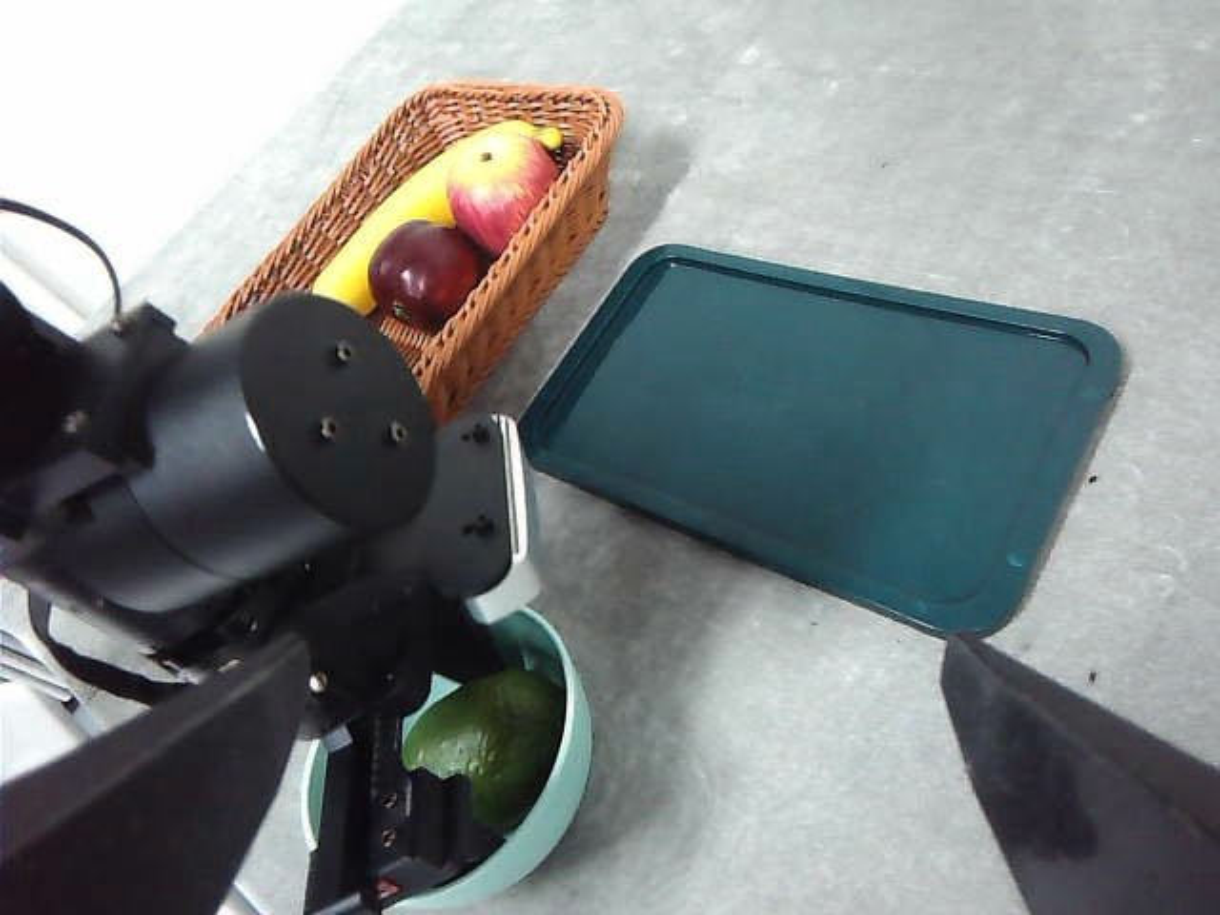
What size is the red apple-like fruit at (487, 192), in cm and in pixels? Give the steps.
Real span: about 6.7 cm
Endpoints: (461, 227), (529, 137)
Span in the image = sqrt((529 - 461)^2 + (227 - 137)^2) = 113 px
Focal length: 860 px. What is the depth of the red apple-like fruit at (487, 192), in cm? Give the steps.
Depth = focal length * real span / span in the image = 860 * 6.7 / 113 = 51.0 cm
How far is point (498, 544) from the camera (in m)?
0.258
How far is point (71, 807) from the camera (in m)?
0.078
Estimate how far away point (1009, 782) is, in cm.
10.4
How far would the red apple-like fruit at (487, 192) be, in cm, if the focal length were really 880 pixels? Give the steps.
Depth = focal length * real span / span in the image = 880 * 6.7 / 113 = 52.2 cm
